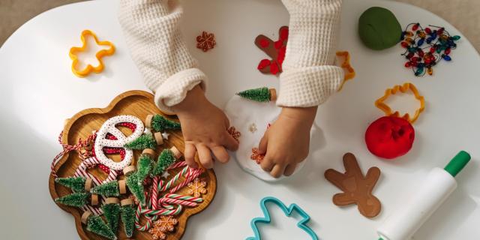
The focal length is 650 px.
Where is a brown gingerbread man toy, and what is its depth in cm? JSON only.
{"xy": [355, 187], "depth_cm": 89.4}
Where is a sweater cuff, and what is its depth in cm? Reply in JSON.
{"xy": [308, 85], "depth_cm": 84.2}
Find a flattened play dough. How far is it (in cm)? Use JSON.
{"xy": [251, 137], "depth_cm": 90.3}
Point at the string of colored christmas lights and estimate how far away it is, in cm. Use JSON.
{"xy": [427, 47], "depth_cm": 95.5}
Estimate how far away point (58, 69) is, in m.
0.922
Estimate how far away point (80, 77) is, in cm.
92.0
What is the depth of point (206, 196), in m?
0.874
